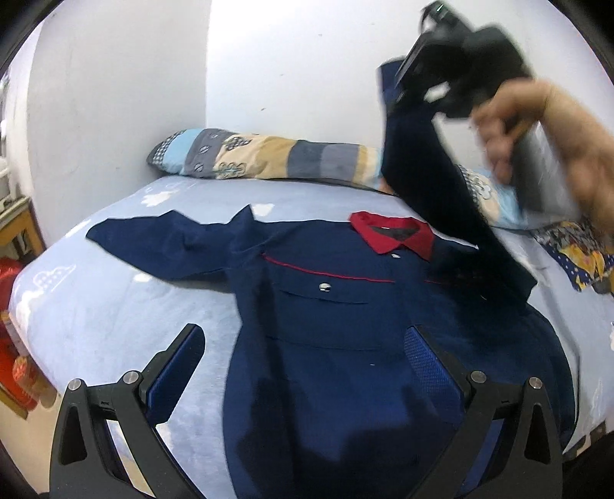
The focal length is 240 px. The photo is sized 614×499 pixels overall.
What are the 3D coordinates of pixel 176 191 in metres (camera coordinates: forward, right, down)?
(0.691, -0.437, -0.224)

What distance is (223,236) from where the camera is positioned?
0.384 m

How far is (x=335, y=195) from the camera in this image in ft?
2.224

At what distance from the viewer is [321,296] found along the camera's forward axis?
31.6 centimetres

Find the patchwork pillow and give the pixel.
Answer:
(269, 157)

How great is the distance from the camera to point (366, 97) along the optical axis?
3.211 feet

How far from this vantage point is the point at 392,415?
0.580 ft

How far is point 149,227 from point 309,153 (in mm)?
531

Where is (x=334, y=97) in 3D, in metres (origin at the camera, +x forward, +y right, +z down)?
(1.006, 0.151, -0.822)

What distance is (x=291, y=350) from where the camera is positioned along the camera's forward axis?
9.25 inches

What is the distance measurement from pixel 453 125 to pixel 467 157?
0.205 meters

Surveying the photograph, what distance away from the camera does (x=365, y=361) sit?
0.230 m

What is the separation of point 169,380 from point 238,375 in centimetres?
13.0

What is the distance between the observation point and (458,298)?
1.045 feet

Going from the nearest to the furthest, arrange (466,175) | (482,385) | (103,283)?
(482,385) < (103,283) < (466,175)

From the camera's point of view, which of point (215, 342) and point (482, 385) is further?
point (215, 342)

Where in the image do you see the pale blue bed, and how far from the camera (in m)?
[115, 299], 0.275 m

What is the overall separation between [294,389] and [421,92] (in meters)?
0.321

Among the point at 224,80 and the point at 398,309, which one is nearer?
the point at 398,309
